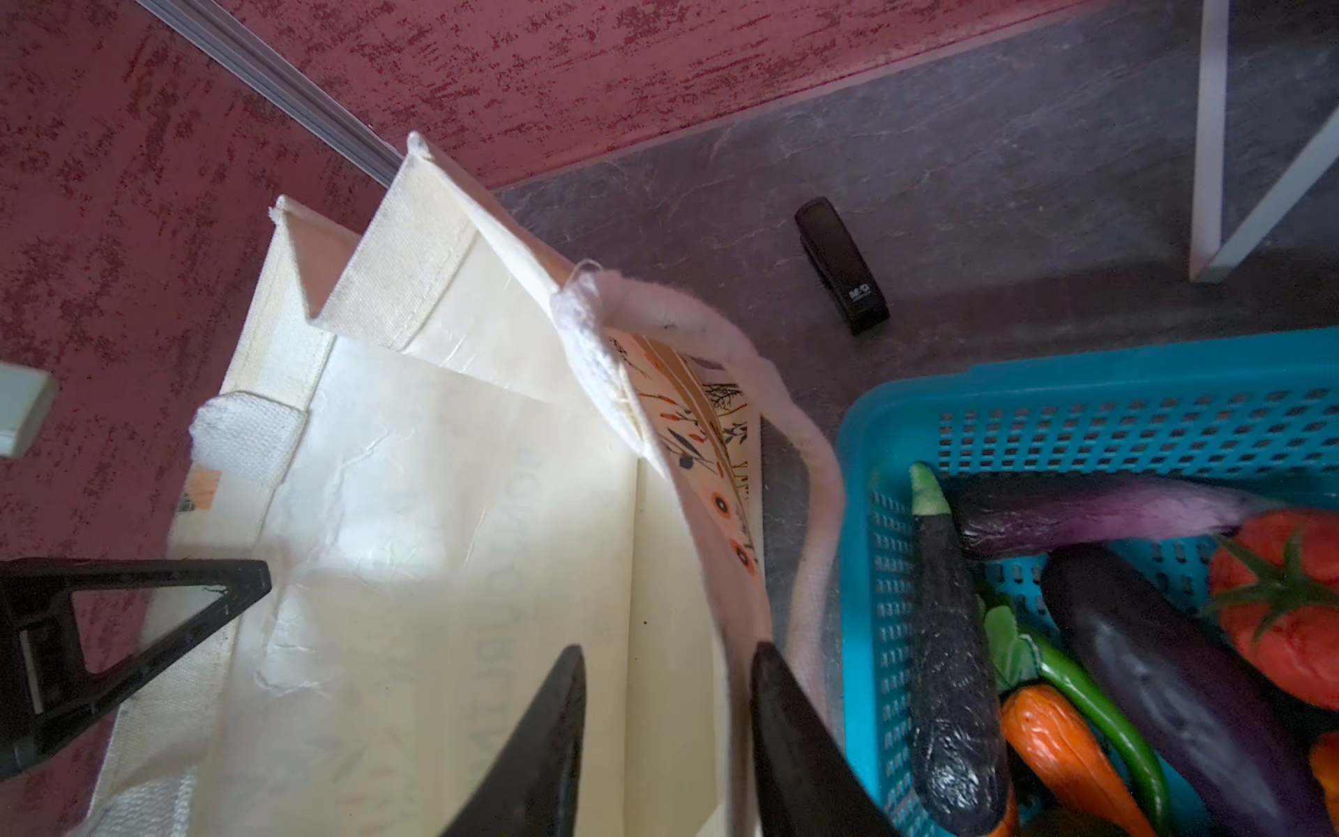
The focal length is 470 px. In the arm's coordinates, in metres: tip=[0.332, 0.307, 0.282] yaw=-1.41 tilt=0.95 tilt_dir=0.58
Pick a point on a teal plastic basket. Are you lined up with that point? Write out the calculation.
Teal plastic basket: at (1090, 405)
Going straight down, the gripper lands at: (855, 621)
Error right in the image ≈ 0.128 m
Error up in the image ≈ 0.090 m
Image right, in the arm's axes = (cos(yaw), sin(yaw)) = (cos(-1.41), sin(-1.41)) = (0.160, -0.987)
Image up, in the arm's axes = (-sin(yaw), cos(yaw)) = (0.987, 0.160)
Move = error right × image right + error up × image up = 0.128 × (0.160, -0.987) + 0.090 × (0.987, 0.160) = (0.109, -0.112) m
Goal = tip + move = (0.332, 0.307) + (0.109, -0.112) = (0.441, 0.195) m
Length of the move = √(0.109² + (-0.112)²) = 0.156 m
Lined up (within 0.02 m)? 0.156 ≥ 0.02, so no
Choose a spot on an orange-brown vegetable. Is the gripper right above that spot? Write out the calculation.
Orange-brown vegetable: at (1048, 734)
Going straight down, the gripper lands at: (855, 621)
Error right in the image ≈ 0.088 m
Error up in the image ≈ -0.046 m
Image right, in the arm's axes = (cos(yaw), sin(yaw)) = (cos(-1.41), sin(-1.41)) = (0.160, -0.987)
Image up, in the arm's axes = (-sin(yaw), cos(yaw)) = (0.987, 0.160)
Move = error right × image right + error up × image up = 0.088 × (0.160, -0.987) + (-0.046) × (0.987, 0.160) = (-0.031, -0.094) m
Goal = tip + move = (0.332, 0.307) + (-0.031, -0.094) = (0.301, 0.213) m
Length of the move = √((-0.031)² + (-0.094)²) = 0.099 m
Lined up (within 0.02 m)? 0.099 ≥ 0.02, so no
